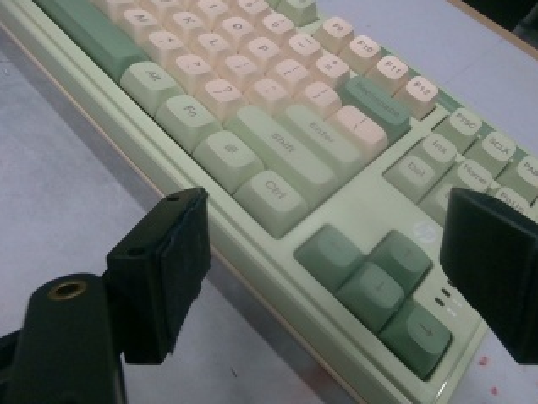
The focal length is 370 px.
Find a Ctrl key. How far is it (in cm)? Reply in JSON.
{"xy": [273, 202], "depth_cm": 12.8}
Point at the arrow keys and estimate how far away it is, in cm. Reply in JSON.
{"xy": [379, 286], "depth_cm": 11.9}
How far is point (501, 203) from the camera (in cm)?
8.9
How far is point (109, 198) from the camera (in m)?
0.142
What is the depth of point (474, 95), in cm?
27.9
